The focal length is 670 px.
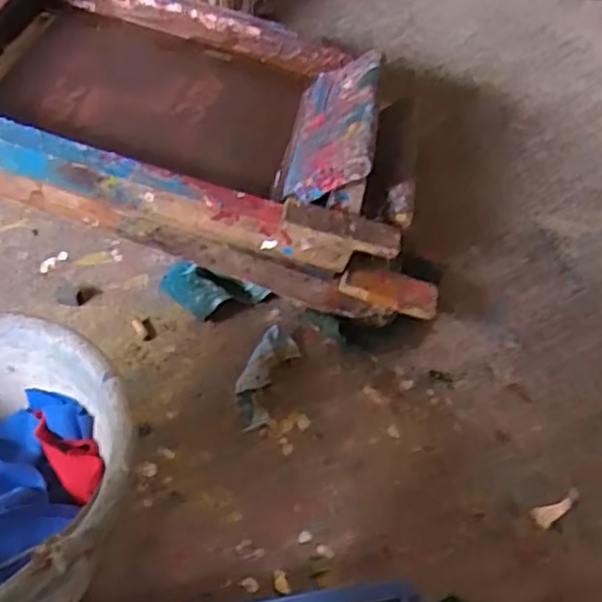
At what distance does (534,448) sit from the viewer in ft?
2.020

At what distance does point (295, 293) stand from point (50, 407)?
27.0 centimetres

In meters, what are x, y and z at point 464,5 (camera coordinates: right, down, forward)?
(0.282, -0.529, 1.297)

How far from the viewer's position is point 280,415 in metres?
0.619

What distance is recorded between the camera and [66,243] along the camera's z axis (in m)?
0.781

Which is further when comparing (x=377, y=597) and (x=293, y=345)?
(x=293, y=345)

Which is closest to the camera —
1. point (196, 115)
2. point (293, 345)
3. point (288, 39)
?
point (293, 345)

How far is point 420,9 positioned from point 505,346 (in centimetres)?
82.2

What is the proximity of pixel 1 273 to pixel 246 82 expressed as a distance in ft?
1.226

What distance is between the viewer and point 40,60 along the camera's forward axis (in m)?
0.722

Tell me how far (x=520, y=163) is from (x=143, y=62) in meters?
0.486

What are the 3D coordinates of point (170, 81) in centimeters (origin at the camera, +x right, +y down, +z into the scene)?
(-15.7, -25.5, 77.8)

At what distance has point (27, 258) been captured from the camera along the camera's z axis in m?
0.754

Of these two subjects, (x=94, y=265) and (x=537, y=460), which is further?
(x=94, y=265)

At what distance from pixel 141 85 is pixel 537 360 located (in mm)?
513

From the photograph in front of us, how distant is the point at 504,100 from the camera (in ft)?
3.357

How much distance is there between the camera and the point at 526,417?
0.641 meters

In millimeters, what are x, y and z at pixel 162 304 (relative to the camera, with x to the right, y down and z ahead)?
(-152, 5, 708)

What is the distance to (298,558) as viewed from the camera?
0.530m

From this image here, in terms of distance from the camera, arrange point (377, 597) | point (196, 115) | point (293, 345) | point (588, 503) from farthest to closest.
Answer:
point (196, 115) → point (293, 345) → point (588, 503) → point (377, 597)

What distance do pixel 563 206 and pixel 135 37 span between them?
0.557 metres

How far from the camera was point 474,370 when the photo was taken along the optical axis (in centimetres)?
67.5
